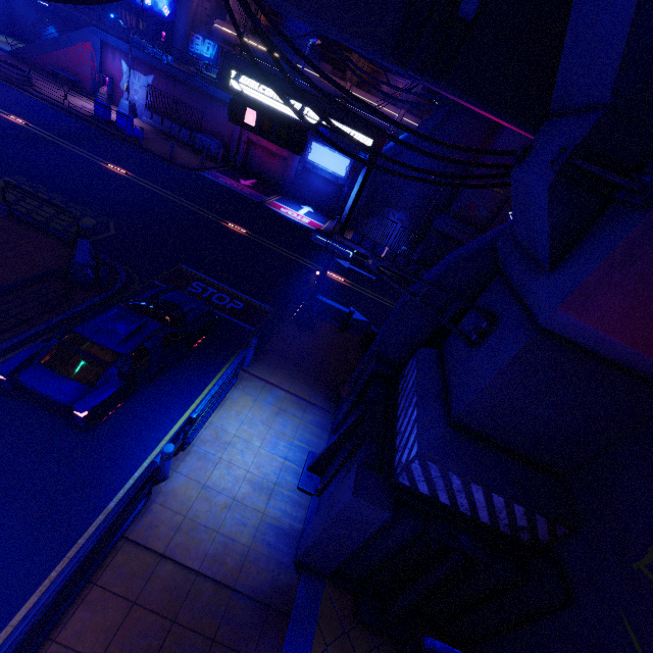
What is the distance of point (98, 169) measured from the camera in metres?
17.4

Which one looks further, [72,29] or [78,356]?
[72,29]

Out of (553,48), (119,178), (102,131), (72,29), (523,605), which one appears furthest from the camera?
(72,29)

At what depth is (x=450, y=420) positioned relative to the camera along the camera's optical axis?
513 centimetres

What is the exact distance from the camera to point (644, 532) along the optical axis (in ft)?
15.3

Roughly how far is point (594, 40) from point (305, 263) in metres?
15.5

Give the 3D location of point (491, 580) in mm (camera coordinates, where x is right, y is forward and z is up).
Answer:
(2805, 5559, -4317)

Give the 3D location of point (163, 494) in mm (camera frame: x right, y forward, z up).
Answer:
(-3285, 6590, -3388)

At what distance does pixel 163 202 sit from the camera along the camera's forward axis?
17.4 meters

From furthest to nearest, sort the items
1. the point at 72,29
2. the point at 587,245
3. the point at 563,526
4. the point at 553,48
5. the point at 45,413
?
the point at 72,29 → the point at 45,413 → the point at 553,48 → the point at 563,526 → the point at 587,245

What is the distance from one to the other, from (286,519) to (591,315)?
22.2 ft

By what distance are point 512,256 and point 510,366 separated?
1.83 m

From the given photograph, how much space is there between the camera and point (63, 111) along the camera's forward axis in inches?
882

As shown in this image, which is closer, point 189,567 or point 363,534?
point 363,534

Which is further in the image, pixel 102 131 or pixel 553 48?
pixel 102 131

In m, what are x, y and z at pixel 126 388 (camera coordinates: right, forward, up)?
(-4.38, 7.13, -1.35)

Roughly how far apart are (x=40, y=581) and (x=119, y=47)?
114ft

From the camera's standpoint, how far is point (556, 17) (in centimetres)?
581

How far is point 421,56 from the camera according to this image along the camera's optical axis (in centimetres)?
646

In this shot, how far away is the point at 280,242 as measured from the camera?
19.3 meters

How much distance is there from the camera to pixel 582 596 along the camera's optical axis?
198 inches

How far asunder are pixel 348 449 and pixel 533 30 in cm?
868

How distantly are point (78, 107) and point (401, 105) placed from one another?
2501cm
